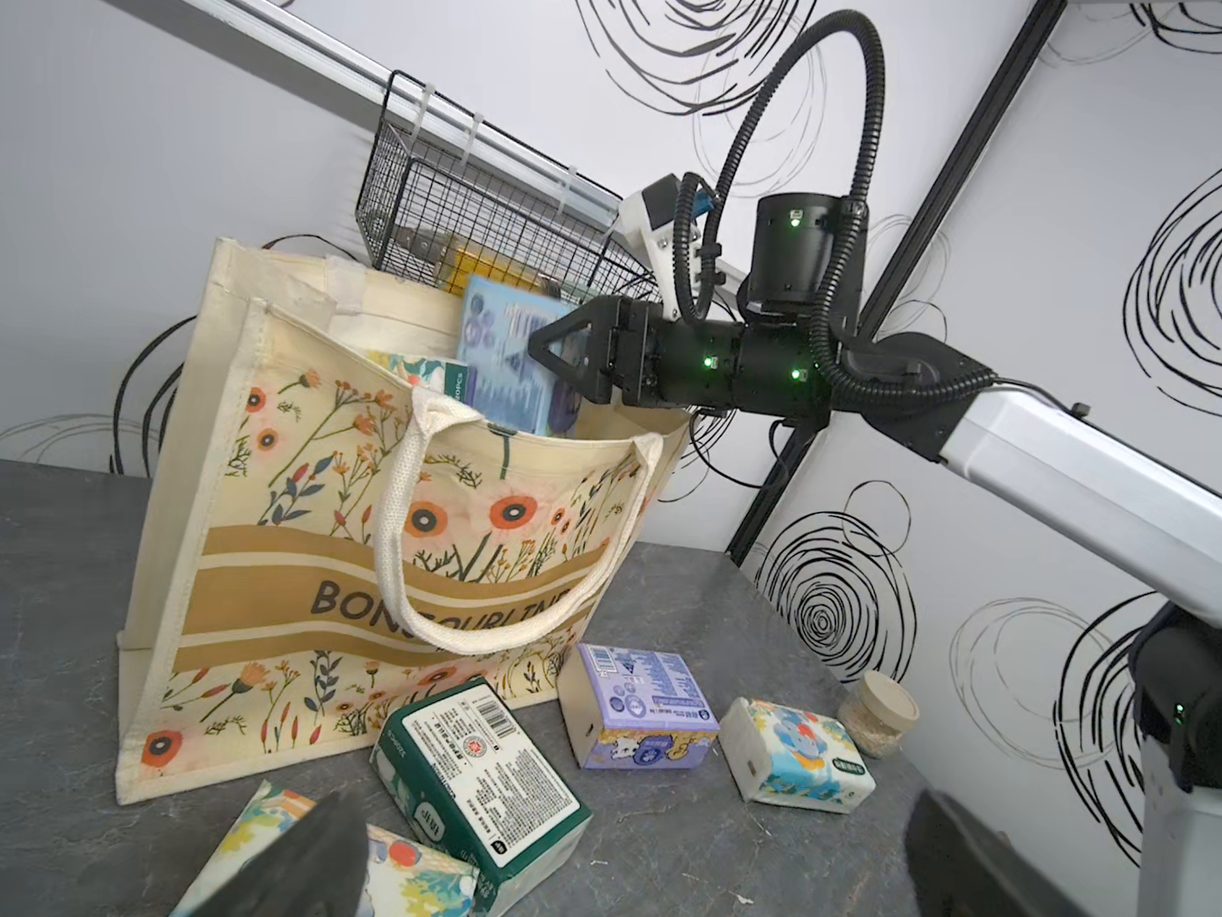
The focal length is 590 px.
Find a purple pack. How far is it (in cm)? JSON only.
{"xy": [636, 711], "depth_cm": 54.4}
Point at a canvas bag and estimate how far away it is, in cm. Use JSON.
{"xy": [307, 619], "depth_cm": 39.1}
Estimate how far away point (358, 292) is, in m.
0.459
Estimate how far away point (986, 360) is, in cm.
86.4
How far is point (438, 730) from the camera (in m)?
0.432
